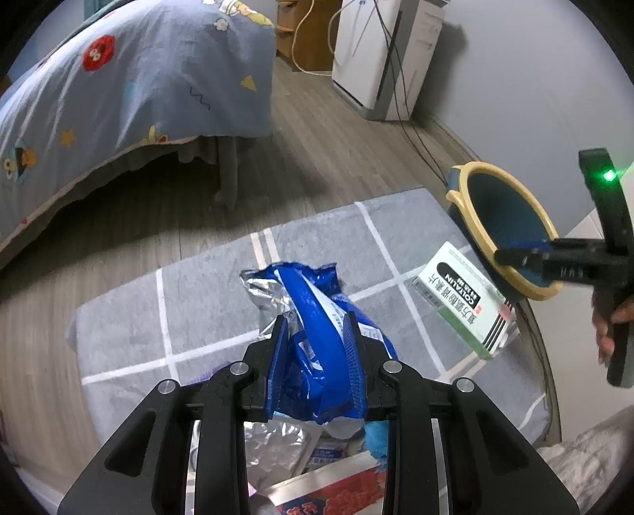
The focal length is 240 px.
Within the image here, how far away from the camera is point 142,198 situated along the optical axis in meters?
0.557

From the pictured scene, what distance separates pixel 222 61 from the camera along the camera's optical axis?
0.296 metres

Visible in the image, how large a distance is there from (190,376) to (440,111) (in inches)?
44.20

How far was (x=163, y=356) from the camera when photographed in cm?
19.1

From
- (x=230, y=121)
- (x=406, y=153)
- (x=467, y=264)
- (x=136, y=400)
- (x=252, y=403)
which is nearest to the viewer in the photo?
(x=252, y=403)

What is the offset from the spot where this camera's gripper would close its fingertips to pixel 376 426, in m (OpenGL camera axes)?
(0.039, -0.075, -0.002)

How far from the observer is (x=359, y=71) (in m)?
0.741

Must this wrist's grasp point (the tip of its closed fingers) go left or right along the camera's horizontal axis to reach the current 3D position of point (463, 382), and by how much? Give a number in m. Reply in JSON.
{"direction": "right", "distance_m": 0.049}

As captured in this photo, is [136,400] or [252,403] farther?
[136,400]

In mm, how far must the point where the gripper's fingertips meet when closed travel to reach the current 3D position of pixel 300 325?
10

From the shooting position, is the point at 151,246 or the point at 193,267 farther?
the point at 151,246

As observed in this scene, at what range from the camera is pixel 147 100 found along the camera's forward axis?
276 millimetres

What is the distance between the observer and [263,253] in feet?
0.835

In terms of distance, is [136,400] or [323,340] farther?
[136,400]

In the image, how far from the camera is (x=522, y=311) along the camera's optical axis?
0.509m

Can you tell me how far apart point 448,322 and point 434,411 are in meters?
0.203

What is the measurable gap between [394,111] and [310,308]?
0.996m

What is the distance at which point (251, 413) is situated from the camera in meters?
0.062

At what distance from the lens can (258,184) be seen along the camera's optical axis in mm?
612

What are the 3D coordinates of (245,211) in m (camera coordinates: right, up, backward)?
(-0.175, 0.121, -0.566)

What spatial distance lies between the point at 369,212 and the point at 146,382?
317 millimetres

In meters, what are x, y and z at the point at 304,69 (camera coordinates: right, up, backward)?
(-0.078, 1.120, -1.093)

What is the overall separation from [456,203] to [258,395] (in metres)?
0.328

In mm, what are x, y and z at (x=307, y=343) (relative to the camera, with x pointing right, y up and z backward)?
(-6, -43, -125)

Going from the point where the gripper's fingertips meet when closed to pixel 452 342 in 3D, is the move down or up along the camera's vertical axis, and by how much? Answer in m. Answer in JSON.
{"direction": "down", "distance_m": 0.052}

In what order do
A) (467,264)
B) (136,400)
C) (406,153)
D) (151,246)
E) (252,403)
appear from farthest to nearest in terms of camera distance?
(406,153), (151,246), (467,264), (136,400), (252,403)

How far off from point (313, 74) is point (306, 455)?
5.027ft
